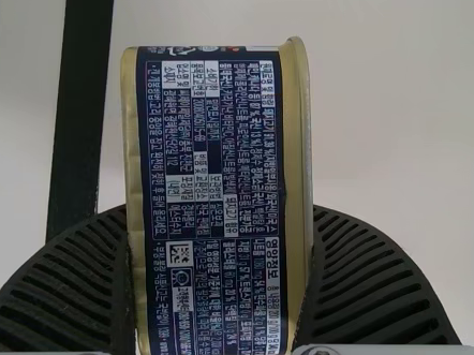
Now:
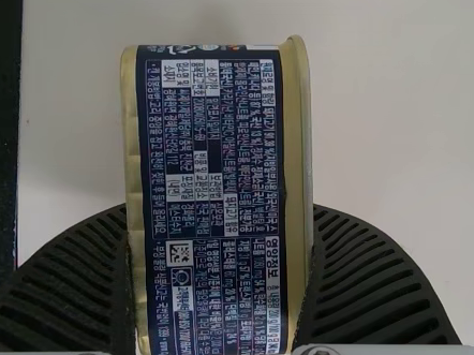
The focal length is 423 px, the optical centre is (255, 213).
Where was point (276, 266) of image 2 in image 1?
moved
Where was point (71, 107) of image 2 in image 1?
hidden
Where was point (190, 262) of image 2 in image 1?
moved
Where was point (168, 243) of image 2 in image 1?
moved
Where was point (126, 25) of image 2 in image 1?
hidden
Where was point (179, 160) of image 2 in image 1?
moved
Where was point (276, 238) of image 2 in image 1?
moved
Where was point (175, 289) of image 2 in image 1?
moved
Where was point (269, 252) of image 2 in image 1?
moved
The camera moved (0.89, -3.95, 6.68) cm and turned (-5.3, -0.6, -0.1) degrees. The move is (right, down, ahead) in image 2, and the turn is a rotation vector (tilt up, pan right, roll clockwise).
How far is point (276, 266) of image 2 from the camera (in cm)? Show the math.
In image 1: it moved, so can't triangulate
Depth: about 10.5 cm
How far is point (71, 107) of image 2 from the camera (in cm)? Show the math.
In image 1: hidden, so can't triangulate
Depth: about 16.3 cm
